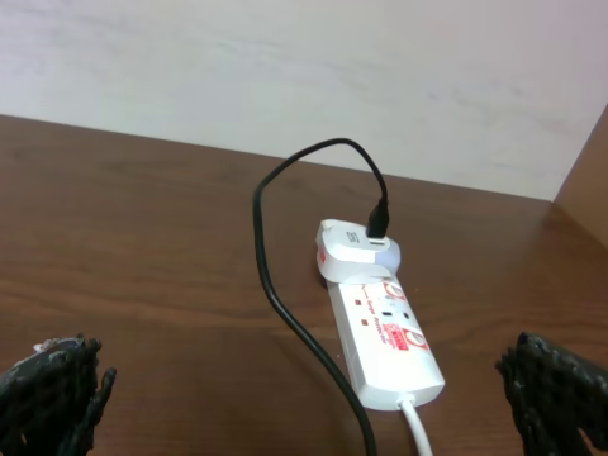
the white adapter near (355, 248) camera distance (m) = 0.351
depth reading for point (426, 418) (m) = 0.281
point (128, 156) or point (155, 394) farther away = point (128, 156)
